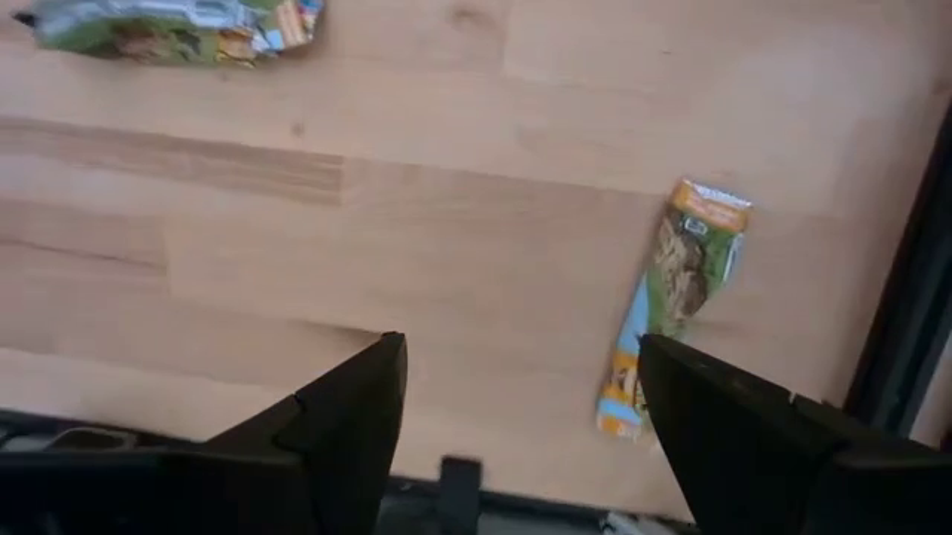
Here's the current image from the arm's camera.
Query: Tell me whether the jaws would still fall short of the tan-green bar seen at (x=677, y=303) once pushed 0.3 m along their axis.
A. Yes B. No
Result: B
Query: Lateral offset direction of the tan-green bar seen at (x=677, y=303) relative to the TCP: left or right?
A. left B. right
Result: B
